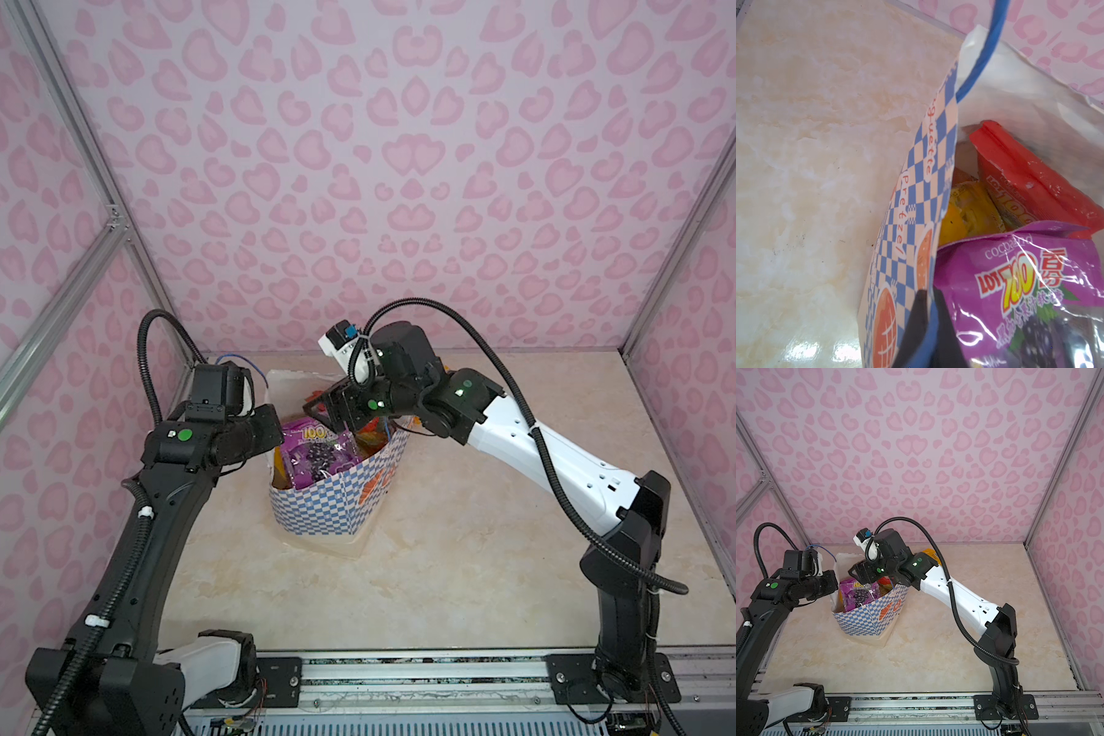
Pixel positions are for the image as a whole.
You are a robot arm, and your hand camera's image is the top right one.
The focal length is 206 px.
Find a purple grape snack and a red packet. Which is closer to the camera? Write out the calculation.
Purple grape snack: at (1023, 287), depth ≈ 13.8 cm
Red packet: at (1032, 181), depth ≈ 18.7 cm
Depths: 13.8 < 18.7
Answer: purple grape snack
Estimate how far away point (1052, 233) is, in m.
0.154
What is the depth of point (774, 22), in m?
0.328
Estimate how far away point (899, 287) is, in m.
0.111
